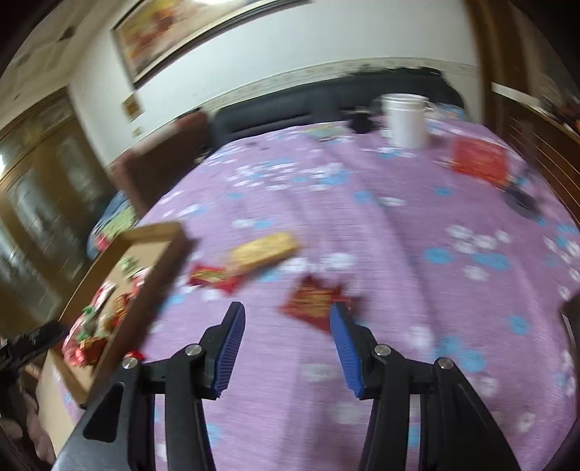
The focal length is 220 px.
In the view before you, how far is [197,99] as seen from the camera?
153.1cm

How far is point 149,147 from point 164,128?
282mm

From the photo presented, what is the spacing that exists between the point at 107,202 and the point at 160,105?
1700 millimetres

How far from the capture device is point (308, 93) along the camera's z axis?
3.890ft

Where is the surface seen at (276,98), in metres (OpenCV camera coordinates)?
(-0.063, -1.040, 1.272)

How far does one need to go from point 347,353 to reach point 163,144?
1.648 m

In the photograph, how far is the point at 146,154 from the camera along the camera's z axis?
3.727 ft

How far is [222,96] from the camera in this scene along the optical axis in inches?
58.46

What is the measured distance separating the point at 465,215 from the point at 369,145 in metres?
0.264

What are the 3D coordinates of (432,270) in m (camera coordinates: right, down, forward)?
(0.139, 0.019, 0.179)

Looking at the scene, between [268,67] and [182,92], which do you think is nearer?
[268,67]

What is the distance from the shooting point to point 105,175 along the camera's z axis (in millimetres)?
2294

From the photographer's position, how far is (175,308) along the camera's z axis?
23.7 cm

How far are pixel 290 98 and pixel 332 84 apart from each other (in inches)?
11.92

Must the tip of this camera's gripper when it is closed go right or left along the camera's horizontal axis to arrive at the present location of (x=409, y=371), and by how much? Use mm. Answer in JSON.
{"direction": "right", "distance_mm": 42}

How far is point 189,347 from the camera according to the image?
75 mm

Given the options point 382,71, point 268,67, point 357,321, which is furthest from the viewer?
point 268,67

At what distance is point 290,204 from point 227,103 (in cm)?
175.0

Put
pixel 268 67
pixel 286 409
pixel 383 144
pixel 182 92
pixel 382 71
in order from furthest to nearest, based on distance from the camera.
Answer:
pixel 182 92 > pixel 268 67 > pixel 382 71 > pixel 383 144 > pixel 286 409

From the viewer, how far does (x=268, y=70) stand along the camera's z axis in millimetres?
1267

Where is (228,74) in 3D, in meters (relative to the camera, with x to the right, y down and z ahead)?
(-0.463, -1.409, 1.336)

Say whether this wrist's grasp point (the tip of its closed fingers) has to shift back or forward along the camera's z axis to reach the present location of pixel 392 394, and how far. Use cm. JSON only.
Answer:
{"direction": "back", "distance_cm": 7.7}

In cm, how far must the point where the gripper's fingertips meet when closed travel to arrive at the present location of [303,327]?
6.2

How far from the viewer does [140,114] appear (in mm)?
1699

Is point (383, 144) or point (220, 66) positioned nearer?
point (383, 144)

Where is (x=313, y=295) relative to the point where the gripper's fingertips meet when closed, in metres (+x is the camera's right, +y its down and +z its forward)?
(0.023, 0.002, 0.059)
